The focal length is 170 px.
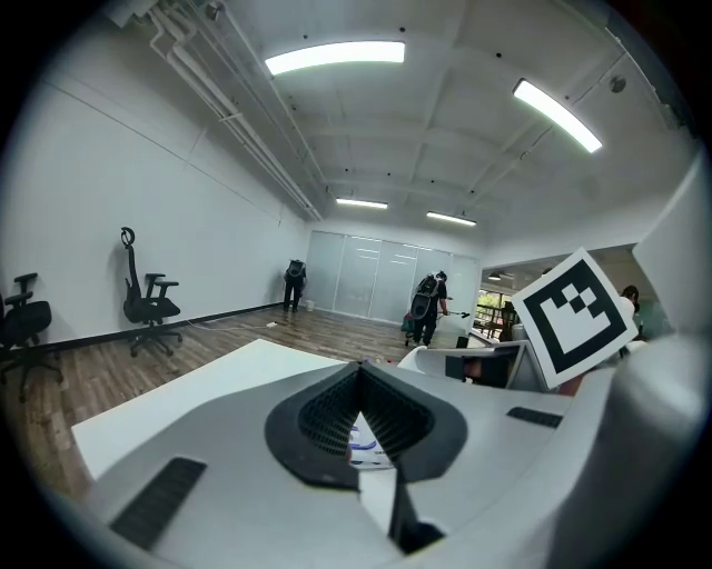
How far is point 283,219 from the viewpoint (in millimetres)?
3611

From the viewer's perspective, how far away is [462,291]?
427.6 centimetres

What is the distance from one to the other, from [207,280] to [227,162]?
5.873ft

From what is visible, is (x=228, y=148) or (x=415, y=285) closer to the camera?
(x=228, y=148)

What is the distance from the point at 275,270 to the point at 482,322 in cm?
576.9

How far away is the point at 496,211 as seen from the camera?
3258mm

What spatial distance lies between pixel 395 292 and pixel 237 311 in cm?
372.8

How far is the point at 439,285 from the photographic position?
2.878 meters

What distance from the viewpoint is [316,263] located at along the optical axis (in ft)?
15.623

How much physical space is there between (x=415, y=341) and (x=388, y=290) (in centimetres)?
182.8

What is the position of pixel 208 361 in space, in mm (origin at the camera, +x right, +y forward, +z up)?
(-1398, 1208, -745)

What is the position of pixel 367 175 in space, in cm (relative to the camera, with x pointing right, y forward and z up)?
(29.3, 362.7, 262.8)

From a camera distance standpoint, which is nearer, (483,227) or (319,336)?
(319,336)

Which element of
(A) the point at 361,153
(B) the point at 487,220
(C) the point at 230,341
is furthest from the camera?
(B) the point at 487,220

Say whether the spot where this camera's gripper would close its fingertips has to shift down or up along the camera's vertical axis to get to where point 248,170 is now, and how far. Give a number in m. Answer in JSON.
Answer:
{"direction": "up", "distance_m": 2.008}

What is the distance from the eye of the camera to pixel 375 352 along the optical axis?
2.360 meters

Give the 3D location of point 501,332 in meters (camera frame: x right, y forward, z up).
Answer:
(2.792, 2.557, -0.946)

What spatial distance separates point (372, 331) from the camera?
340.1 cm

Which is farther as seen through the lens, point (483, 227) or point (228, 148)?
point (483, 227)

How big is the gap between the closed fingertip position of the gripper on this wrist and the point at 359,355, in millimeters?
2271

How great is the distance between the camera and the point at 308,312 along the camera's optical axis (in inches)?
155.86

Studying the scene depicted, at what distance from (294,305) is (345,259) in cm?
187.5

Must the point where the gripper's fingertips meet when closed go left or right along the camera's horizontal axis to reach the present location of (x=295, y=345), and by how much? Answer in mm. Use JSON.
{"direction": "left", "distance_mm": 812}

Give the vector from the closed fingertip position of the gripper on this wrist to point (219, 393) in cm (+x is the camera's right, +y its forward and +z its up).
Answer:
(-28.7, 14.1, -17.4)

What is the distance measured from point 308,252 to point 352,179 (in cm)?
235.9

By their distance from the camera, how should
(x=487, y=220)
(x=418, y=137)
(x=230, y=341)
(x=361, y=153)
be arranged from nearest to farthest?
(x=230, y=341) < (x=418, y=137) < (x=361, y=153) < (x=487, y=220)

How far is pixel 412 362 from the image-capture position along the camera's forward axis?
18.6cm
